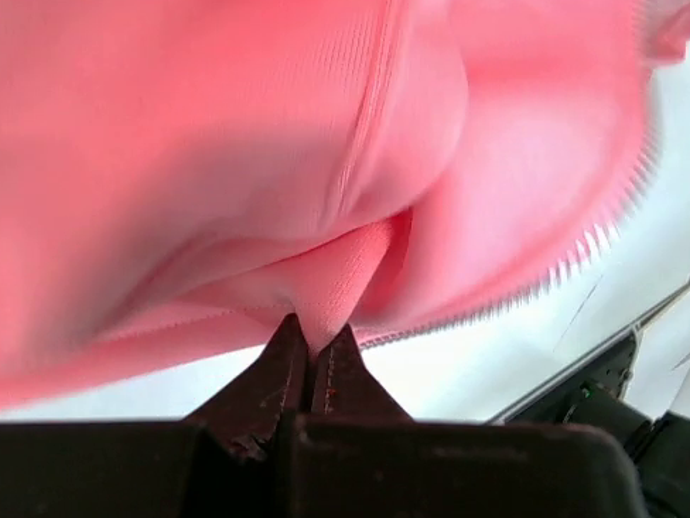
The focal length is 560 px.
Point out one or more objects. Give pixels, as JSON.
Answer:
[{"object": "pale toothed zipper strip", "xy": [595, 241]}]

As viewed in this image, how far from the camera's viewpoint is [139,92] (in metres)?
0.128

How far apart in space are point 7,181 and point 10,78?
0.076 ft

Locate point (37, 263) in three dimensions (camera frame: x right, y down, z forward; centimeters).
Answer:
(-7.4, 0.1, 13.1)

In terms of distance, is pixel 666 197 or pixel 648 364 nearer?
pixel 666 197

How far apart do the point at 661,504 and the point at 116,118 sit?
46.0 centimetres

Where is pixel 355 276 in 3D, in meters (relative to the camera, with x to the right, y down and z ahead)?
(0.003, 0.004, 0.133)

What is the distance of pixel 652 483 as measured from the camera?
415 millimetres

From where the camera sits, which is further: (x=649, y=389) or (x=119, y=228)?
(x=649, y=389)

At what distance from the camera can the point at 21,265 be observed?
0.131 metres

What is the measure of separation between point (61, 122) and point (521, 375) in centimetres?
38.4

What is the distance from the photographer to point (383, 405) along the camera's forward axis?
87 millimetres

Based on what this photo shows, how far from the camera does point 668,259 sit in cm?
53.5

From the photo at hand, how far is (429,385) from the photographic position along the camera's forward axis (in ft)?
1.149

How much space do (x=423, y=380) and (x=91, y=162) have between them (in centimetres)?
25.9

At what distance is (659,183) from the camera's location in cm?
44.7

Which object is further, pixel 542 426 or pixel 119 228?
pixel 119 228

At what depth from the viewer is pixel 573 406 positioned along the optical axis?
0.489m
